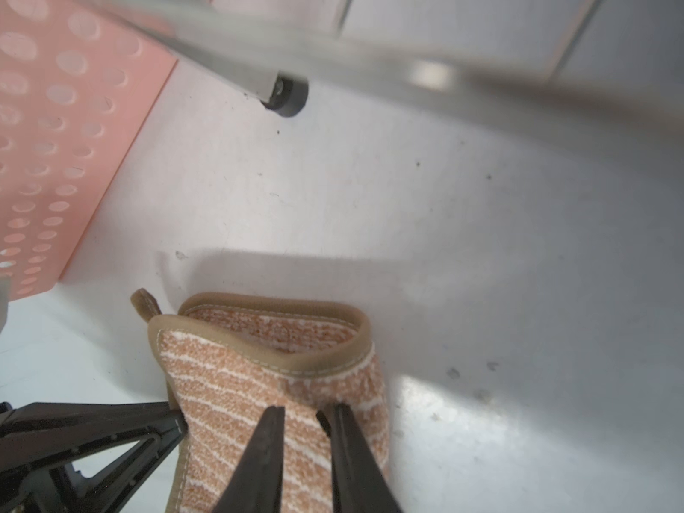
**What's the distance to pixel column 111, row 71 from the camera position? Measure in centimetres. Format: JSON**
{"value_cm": 11.1}

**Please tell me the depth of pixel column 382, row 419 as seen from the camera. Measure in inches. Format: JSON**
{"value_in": 4.1}

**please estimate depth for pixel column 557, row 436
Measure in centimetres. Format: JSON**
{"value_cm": 9.4}

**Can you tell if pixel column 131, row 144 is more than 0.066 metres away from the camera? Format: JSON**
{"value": true}

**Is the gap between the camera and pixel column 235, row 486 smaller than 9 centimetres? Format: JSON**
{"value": true}

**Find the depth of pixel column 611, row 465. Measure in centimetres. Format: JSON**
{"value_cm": 9.0}

